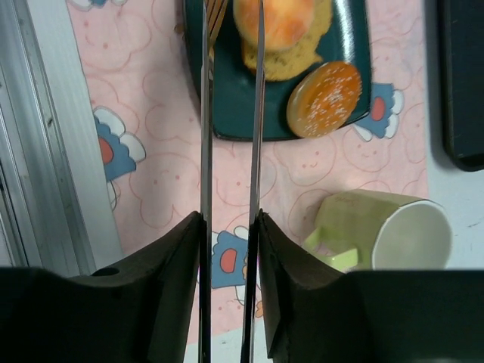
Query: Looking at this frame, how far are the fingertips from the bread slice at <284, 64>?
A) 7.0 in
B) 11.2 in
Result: A
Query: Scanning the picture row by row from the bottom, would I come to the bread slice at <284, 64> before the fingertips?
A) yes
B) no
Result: B
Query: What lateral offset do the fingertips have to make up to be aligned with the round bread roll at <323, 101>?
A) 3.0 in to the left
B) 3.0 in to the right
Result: B
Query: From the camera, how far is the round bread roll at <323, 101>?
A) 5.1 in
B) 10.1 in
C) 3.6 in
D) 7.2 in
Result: B
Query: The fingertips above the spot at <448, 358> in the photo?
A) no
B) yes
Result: B
